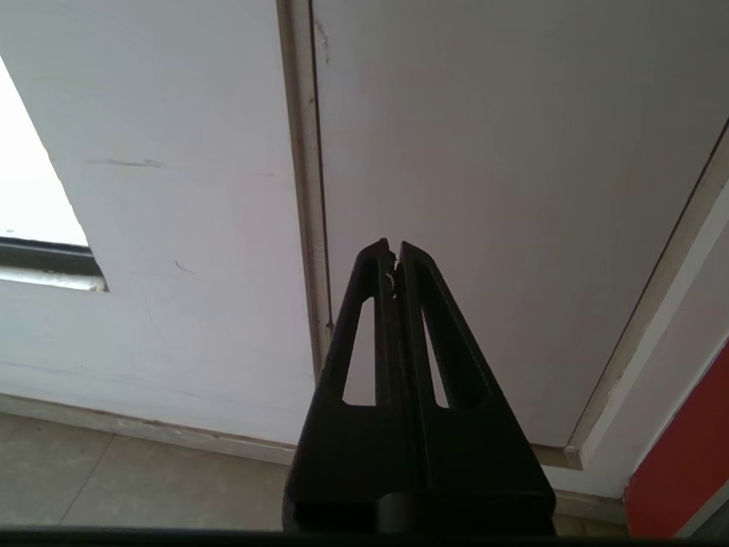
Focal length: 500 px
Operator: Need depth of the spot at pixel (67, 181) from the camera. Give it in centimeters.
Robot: Looks like 76.8 cm.
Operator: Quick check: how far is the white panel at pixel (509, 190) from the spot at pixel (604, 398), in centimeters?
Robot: 47.4 cm
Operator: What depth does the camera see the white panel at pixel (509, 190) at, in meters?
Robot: It's about 0.680 m away.
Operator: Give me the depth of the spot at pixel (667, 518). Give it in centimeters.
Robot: Somewhere near 83.4 cm.
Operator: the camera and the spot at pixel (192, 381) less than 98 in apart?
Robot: yes
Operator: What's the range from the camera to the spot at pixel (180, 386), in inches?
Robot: It's roughly 43.1 in from the lens.
